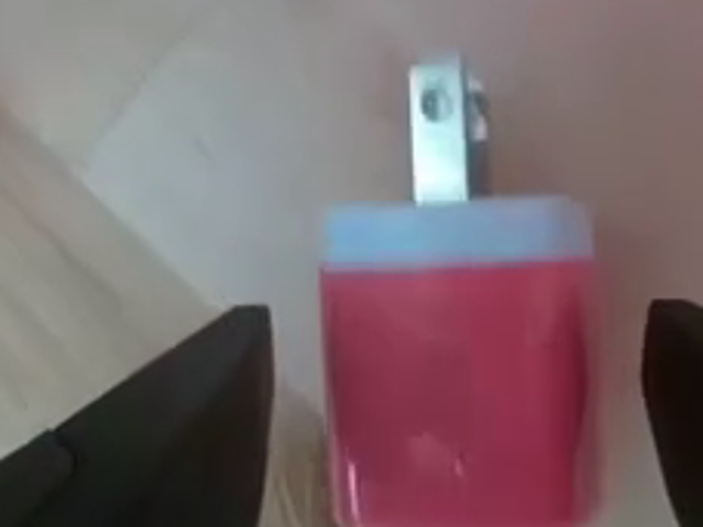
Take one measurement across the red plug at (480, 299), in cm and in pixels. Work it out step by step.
Actual span ≈ 2.6 cm
Opposite edges: (325, 302), (587, 298)
Apparent span = √((587 - 325)² + (302 - 298)²) = 262 px
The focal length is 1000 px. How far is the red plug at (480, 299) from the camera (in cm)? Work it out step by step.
Depth = focal length · actual span / apparent span = 1000 · 2.6 / 262 = 9.9 cm
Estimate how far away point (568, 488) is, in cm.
9.8
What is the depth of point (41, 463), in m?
0.068
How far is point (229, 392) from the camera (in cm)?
8.4
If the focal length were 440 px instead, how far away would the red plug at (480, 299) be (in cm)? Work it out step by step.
Depth = focal length · actual span / apparent span = 440 · 2.6 / 262 = 4.4 cm
